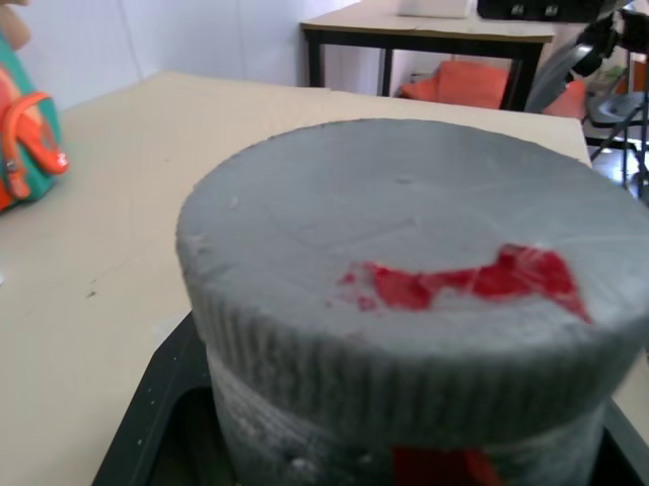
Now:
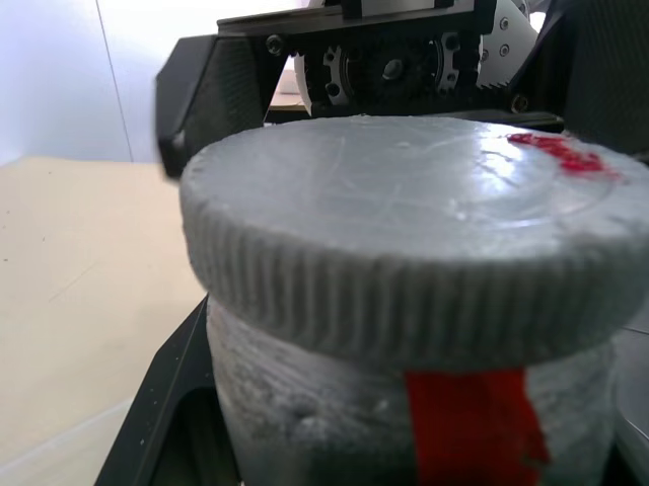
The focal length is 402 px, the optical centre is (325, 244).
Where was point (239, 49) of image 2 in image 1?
out of view
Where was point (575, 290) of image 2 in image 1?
on the gripper
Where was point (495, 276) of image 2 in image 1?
on the gripper
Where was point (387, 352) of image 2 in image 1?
on the gripper
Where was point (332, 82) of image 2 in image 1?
out of view
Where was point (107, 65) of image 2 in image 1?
out of view
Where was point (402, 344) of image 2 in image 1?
on the gripper
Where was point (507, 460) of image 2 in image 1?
out of view
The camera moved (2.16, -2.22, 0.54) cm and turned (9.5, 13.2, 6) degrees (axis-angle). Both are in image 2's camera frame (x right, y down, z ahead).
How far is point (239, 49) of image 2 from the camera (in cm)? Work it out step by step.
Match in image 1: out of view, so can't triangulate
Depth ≈ 9.4 cm
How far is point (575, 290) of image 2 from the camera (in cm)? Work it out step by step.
Match in image 1: it moves with the camera, so can't triangulate
Depth ≈ 5.2 cm
